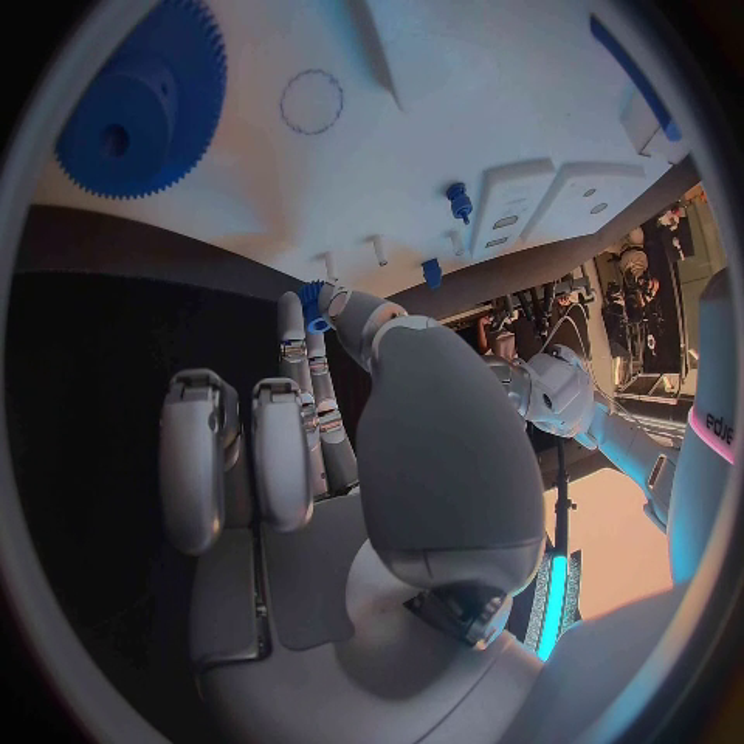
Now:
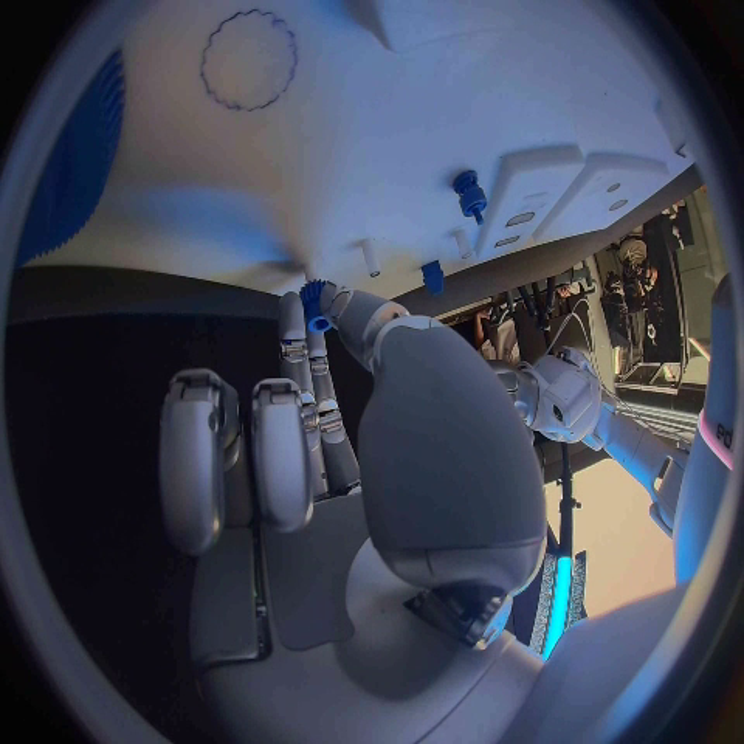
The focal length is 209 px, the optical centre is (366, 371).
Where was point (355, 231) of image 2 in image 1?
[367, 227]
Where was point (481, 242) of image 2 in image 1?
[473, 242]
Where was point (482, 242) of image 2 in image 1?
[475, 242]
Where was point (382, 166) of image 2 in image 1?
[390, 178]
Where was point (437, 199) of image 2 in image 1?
[433, 205]
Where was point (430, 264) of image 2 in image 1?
[429, 261]
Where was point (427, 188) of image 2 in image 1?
[425, 195]
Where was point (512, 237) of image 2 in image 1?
[500, 239]
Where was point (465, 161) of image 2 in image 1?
[456, 176]
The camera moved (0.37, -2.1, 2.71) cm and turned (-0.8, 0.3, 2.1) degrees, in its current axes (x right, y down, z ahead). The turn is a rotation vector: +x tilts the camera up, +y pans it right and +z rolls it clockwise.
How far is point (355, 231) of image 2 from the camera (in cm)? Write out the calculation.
In image 1: (367, 227)
Lens distortion: too large to triangulate
Depth ≈ 11.5 cm
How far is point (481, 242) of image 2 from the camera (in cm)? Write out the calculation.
In image 1: (473, 242)
Lens distortion: too large to triangulate
Depth ≈ 15.5 cm
